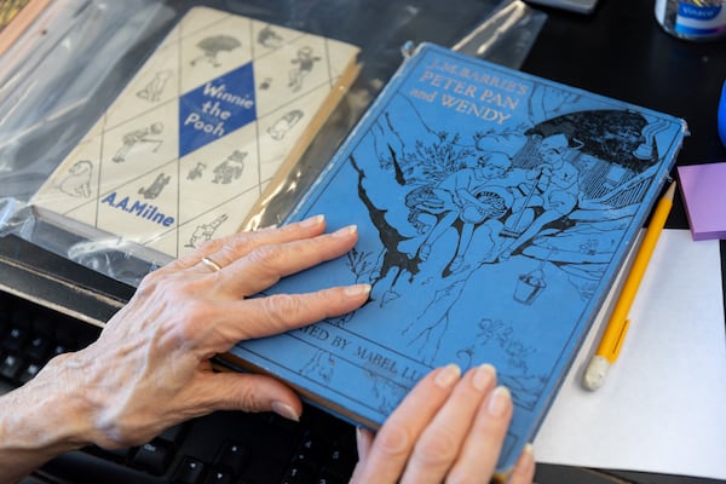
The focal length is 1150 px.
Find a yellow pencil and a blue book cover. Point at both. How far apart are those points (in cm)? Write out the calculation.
Yellow pencil: pixel (627, 298), depth ~ 67.4 cm
Blue book cover: pixel (471, 236), depth ~ 67.2 cm
Difference in the image plane ~ 9.8 cm
Depth difference = 67.4 - 67.2 = 0.2 cm
Distance = sqrt(difference in the image plane**2 + depth difference**2) = sqrt(9.8**2 + 0.2**2) = 9.8 cm
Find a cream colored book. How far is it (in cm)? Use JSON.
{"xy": [199, 133], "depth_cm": 79.2}
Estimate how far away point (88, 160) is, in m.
0.787
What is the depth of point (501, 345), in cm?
62.7
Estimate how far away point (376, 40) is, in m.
0.852
